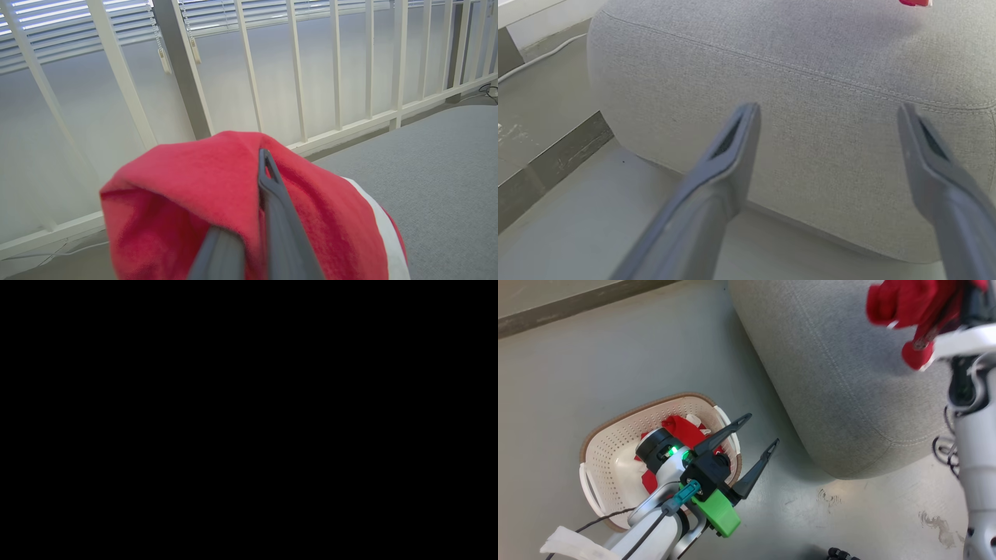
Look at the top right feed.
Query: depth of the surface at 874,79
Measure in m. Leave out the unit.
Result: 0.309
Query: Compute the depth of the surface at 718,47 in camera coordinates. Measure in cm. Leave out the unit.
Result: 37.0
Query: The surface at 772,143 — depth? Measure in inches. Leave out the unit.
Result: 14.7
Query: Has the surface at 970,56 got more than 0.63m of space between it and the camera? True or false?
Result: false
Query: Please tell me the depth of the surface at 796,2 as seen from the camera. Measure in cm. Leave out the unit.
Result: 37.7
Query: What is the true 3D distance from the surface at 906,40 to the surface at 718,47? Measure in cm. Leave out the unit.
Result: 19.5
